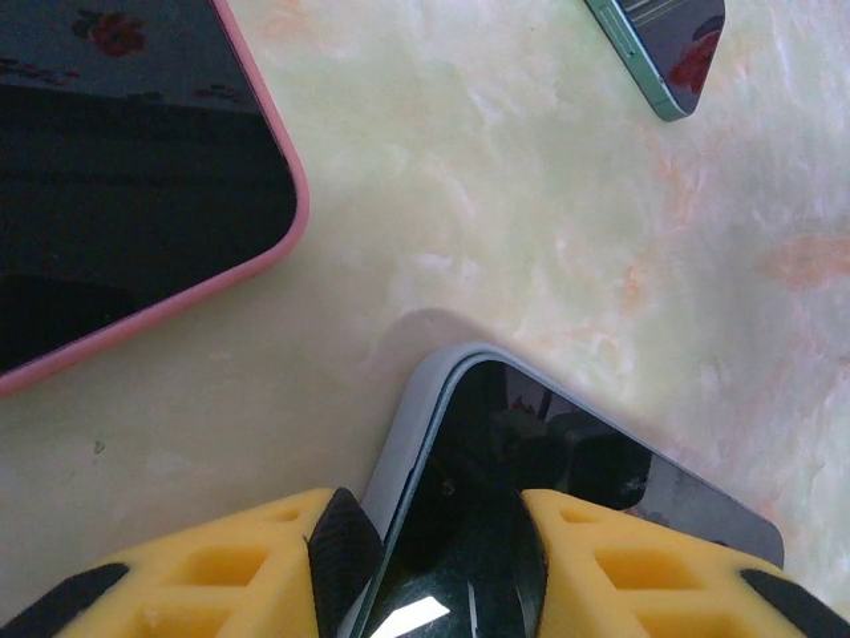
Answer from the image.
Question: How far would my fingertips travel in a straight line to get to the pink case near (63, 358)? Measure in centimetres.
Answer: Straight-line range from the fingertips to the pink case near (63, 358): 6.1 centimetres.

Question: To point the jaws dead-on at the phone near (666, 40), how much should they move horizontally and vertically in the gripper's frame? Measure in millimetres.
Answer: The sideways and vertical offset from the gripper's axis to the phone near (666, 40) is 77 millimetres right and 69 millimetres up.

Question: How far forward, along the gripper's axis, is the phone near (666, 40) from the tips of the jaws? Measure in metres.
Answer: Counting only the direction the gripper points, the phone near (666, 40) is ahead of the jaw tips by 0.129 metres.

